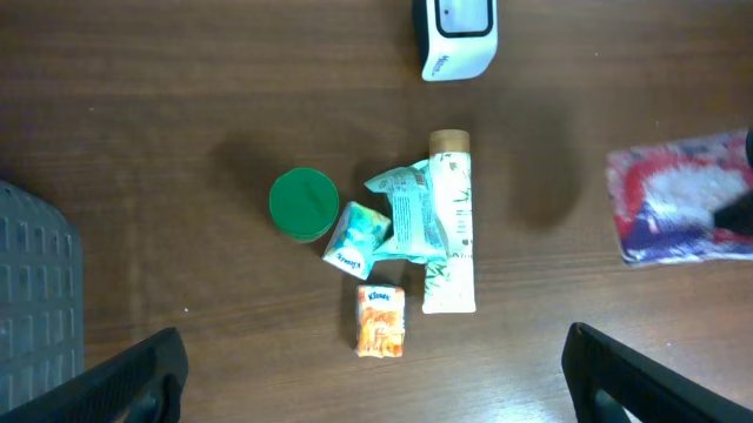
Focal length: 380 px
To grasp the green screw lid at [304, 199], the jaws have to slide left.
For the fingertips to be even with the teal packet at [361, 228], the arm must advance 29.8 cm.
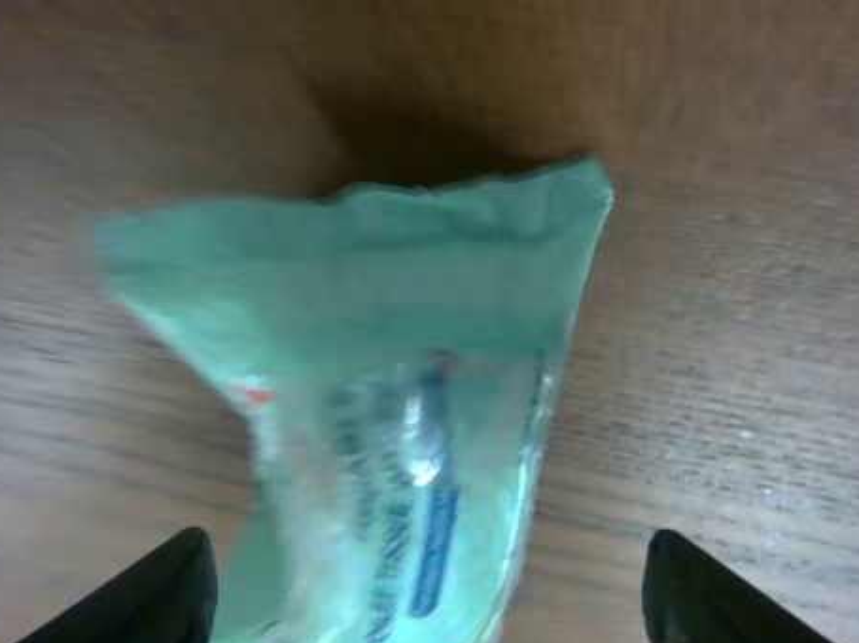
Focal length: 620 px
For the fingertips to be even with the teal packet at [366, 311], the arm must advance 1.6 cm.
